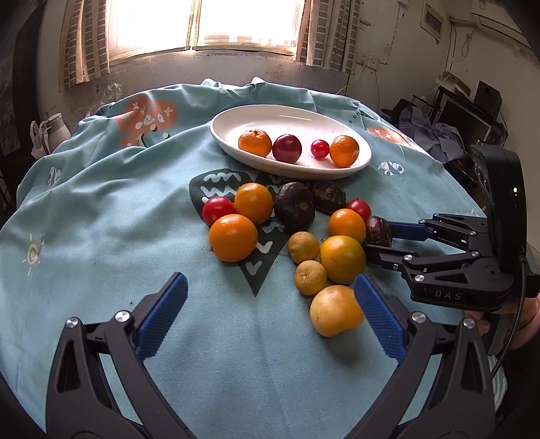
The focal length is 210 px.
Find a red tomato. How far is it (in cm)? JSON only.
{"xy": [216, 208], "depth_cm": 17.7}
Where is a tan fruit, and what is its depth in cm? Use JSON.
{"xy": [334, 310], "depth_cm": 11.8}
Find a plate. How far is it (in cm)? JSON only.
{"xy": [278, 121], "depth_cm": 38.0}
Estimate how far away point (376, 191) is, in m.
0.258
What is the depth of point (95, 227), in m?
0.159
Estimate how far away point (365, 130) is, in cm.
44.5
